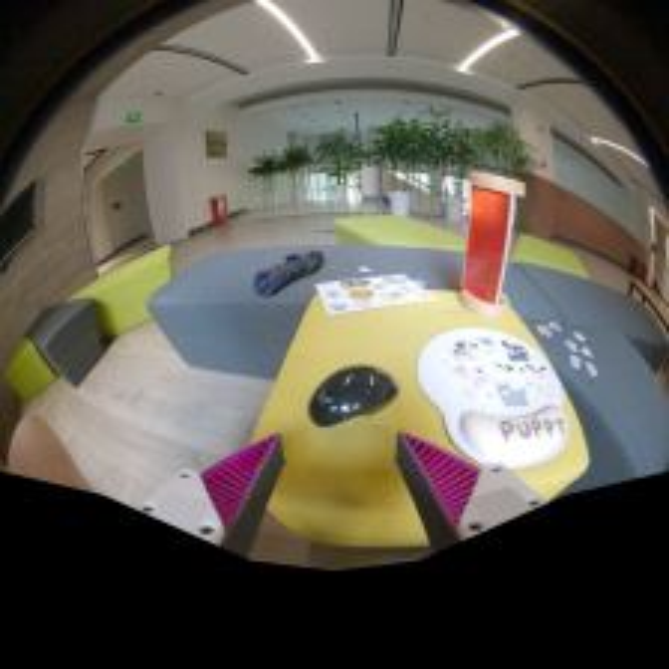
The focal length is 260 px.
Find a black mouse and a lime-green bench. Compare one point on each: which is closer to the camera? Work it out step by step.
Black mouse: pixel (353, 392), depth ≈ 25.9 cm
Lime-green bench: pixel (120, 291), depth ≈ 114.2 cm
Depths: 25.9 < 114.2
Answer: black mouse
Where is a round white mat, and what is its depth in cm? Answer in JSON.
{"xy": [494, 386], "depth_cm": 27.5}
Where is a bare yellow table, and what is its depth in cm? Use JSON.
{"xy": [315, 449], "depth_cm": 23.9}
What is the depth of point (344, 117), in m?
4.814
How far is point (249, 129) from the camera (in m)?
4.688
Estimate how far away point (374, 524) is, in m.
0.226
